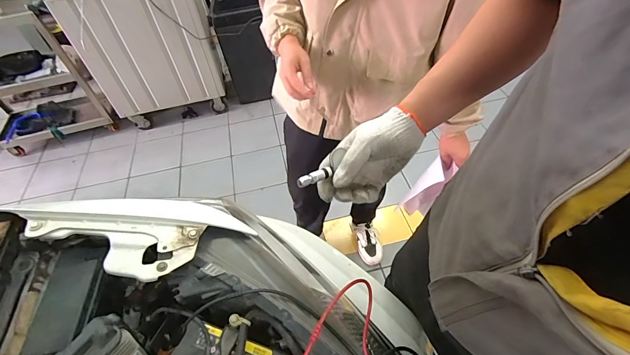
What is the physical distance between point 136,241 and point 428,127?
1.711 feet

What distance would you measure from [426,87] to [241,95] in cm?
208.5

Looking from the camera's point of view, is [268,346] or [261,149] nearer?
[268,346]

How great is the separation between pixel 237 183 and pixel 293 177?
100.3 centimetres

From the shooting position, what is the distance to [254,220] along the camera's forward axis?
0.75m

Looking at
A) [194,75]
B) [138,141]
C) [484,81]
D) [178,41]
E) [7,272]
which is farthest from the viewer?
[138,141]

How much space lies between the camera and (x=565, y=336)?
18.9 centimetres

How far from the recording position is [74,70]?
214.2 centimetres

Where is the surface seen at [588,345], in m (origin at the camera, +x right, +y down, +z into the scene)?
(0.149, 0.091, 0.176)

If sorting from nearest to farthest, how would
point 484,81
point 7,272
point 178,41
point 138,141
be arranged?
1. point 484,81
2. point 7,272
3. point 178,41
4. point 138,141

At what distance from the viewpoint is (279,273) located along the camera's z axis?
1.914ft

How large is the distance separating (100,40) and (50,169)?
102.6cm

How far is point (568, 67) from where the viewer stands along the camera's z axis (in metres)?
0.20

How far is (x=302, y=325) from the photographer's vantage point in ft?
1.68

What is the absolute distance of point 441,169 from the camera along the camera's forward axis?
2.890 feet

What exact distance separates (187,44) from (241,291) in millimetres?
1834

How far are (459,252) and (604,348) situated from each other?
15.1 centimetres

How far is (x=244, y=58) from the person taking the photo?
7.047 ft

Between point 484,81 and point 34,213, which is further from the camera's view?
point 34,213

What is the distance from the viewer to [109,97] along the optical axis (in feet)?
6.89

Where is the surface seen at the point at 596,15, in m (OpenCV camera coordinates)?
(0.157, -0.090, 0.180)

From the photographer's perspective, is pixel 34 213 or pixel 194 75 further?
pixel 194 75

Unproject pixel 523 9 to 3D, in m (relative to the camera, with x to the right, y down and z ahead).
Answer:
(0.235, -0.188, 0.363)
